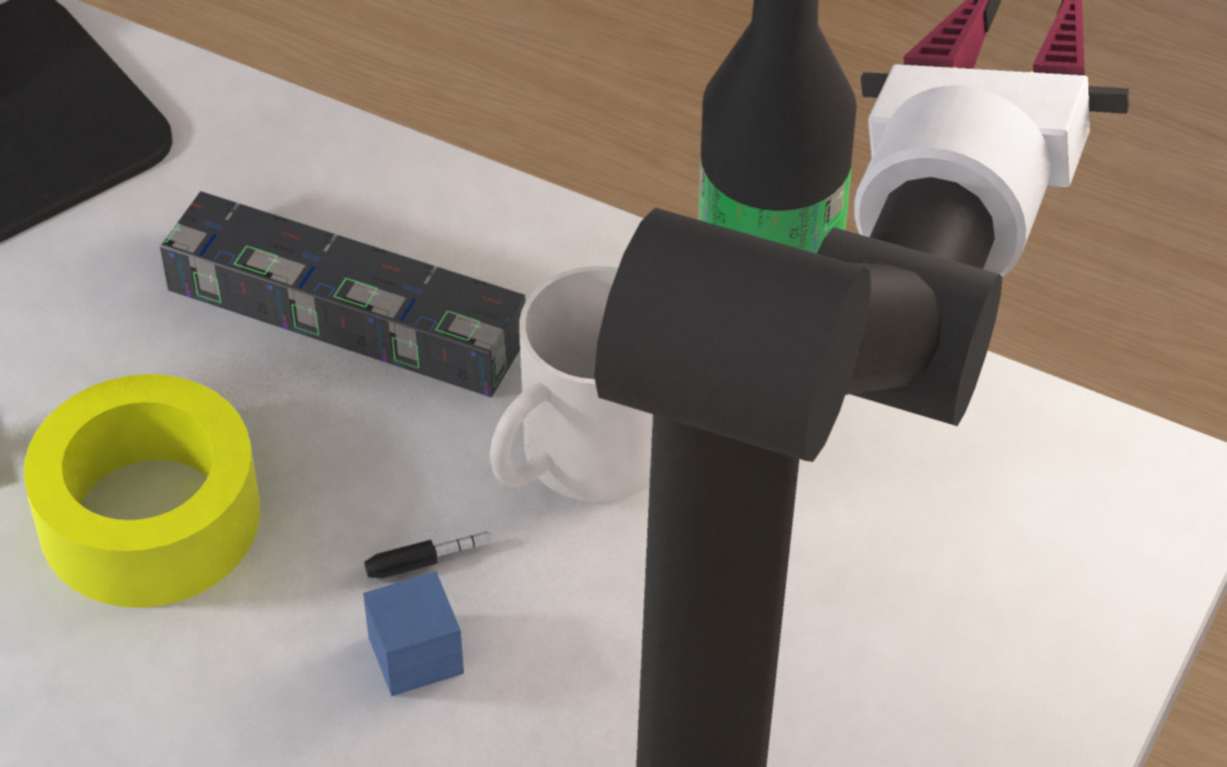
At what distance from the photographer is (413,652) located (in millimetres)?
1317

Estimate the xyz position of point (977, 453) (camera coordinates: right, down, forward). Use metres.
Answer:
(0.192, 0.037, 1.436)

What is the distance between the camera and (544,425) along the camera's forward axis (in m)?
1.384

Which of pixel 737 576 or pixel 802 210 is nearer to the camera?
pixel 737 576

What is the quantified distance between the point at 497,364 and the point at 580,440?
0.095 meters

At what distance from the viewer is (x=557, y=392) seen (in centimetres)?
135.6

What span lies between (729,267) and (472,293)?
64.9 cm

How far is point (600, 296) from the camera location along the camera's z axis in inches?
55.38

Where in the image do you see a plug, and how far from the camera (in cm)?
(418, 555), 137.9 cm

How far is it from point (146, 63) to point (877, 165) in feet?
2.126

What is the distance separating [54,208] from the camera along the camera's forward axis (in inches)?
60.68

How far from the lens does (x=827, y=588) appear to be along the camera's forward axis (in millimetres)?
1380

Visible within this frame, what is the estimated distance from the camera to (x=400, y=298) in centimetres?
145.7

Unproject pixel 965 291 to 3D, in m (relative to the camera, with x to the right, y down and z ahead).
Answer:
(0.135, -0.035, 1.046)

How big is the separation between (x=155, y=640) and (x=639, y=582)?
0.803 ft

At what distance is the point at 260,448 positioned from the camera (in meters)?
1.439

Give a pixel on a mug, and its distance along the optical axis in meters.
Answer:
(568, 408), 1.362 meters

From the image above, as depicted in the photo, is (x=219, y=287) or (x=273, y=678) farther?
(x=219, y=287)

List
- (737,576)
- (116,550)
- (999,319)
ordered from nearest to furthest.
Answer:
1. (737,576)
2. (116,550)
3. (999,319)
